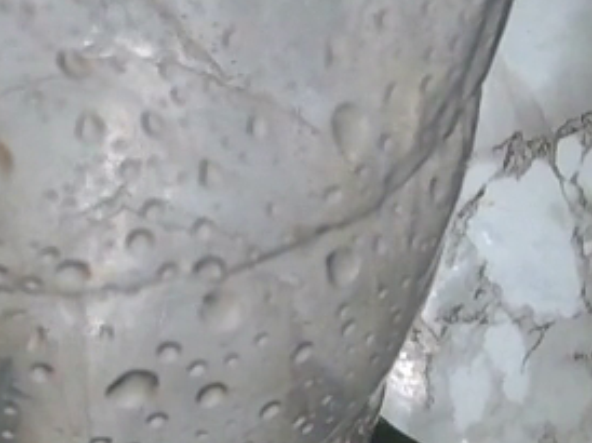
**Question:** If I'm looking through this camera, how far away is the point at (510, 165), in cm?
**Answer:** Roughly 32 cm from the viewpoint.

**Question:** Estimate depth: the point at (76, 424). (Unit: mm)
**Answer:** Maybe 62 mm.

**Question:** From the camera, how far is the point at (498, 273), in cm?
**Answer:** The camera is 31 cm from the point at (498, 273).

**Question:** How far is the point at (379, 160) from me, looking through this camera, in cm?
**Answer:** Close to 6 cm.

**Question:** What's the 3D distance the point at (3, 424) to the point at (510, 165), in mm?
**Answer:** About 284 mm apart.

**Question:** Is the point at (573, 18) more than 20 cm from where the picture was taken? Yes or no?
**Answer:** yes

